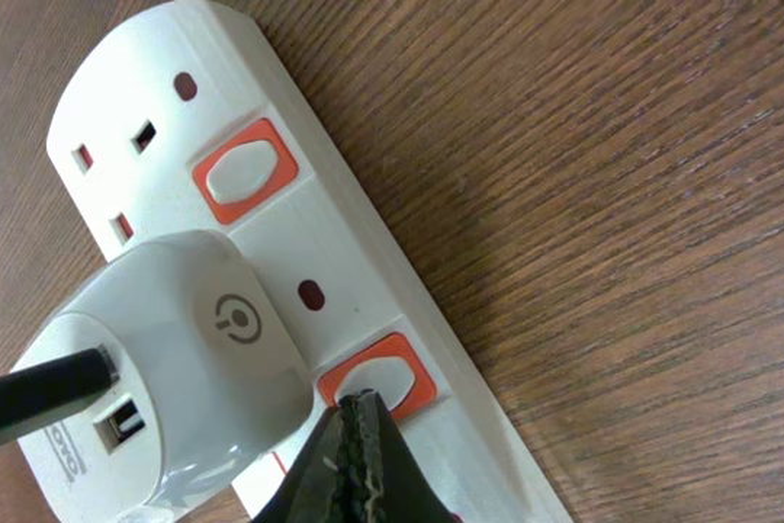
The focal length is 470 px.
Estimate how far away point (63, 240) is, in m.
0.18
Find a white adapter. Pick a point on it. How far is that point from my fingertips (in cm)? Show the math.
Where the fingertips would meet: at (354, 433), depth ≈ 9.5 cm
White adapter: at (206, 400), depth ≈ 7.3 cm
Forward = object depth - fingertip depth = 7.3 - 9.5 = -2.2 cm
Right of the fingertips ≈ -2.3 cm
Down from the fingertips ≈ -1.3 cm
Total distance = sqrt(forward^2 + right^2 + down^2) = sqrt((-2.2)^2 + (-2.3)^2 + (-1.3)^2) = 3.4 cm
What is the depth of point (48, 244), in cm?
18.4
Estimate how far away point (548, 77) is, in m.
0.09
